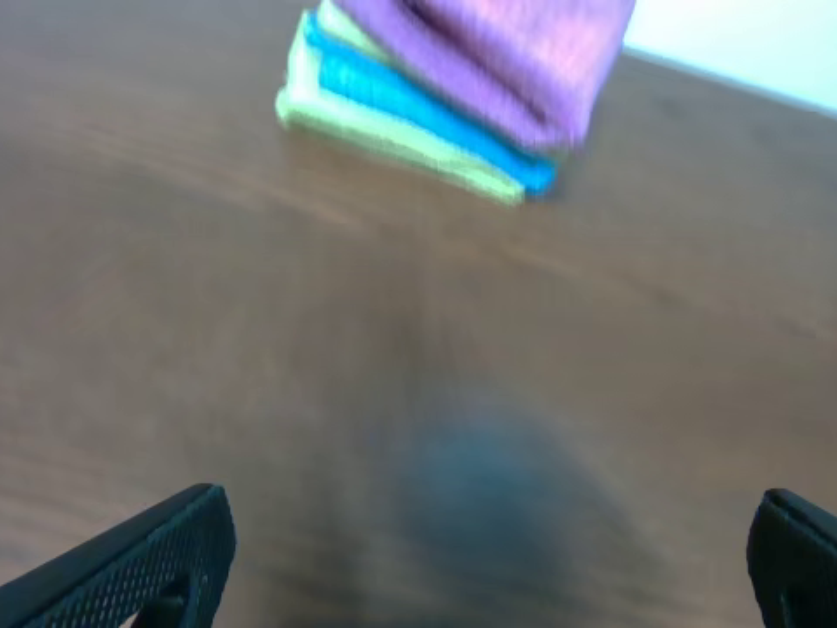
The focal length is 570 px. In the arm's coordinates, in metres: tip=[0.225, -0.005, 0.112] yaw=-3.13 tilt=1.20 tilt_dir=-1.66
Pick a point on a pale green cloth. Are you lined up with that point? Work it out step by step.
Pale green cloth: at (313, 107)
Spot straight below the gripper: below the picture
Offset right in the picture ≈ -0.077 m
Offset up in the picture ≈ 0.262 m
Picture right, in the arm's axes = (cos(yaw), sin(yaw)) = (cos(-3.13), sin(-3.13)) = (-1.000, -0.012)
Picture up, in the arm's axes = (-sin(yaw), cos(yaw)) = (0.012, -1.000)
Move = offset right × picture right + offset up × picture up = -0.077 × (-1.000, -0.012) + 0.262 × (0.012, -1.000) = (0.080, -0.261) m
New position = tip + move = (0.225, -0.005) + (0.080, -0.261) = (0.305, -0.266) m
Length of the move = √(0.080² + (-0.261)²) = 0.273 m
Lined up (within 0.02 m)? 0.273 ≥ 0.02, so no
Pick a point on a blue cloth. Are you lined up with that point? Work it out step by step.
Blue cloth: at (354, 77)
Spot straight below the gripper: below the picture
Offset right in the picture ≈ -0.056 m
Offset up in the picture ≈ 0.267 m
Picture right, in the arm's axes = (cos(yaw), sin(yaw)) = (cos(-3.13), sin(-3.13)) = (-1.000, -0.012)
Picture up, in the arm's axes = (-sin(yaw), cos(yaw)) = (0.012, -1.000)
Move = offset right × picture right + offset up × picture up = -0.056 × (-1.000, -0.012) + 0.267 × (0.012, -1.000) = (0.059, -0.266) m
New position = tip + move = (0.225, -0.005) + (0.059, -0.266) = (0.284, -0.271) m
Length of the move = √(0.059² + (-0.266)²) = 0.272 m
Lined up (within 0.02 m)? 0.272 ≥ 0.02, so no
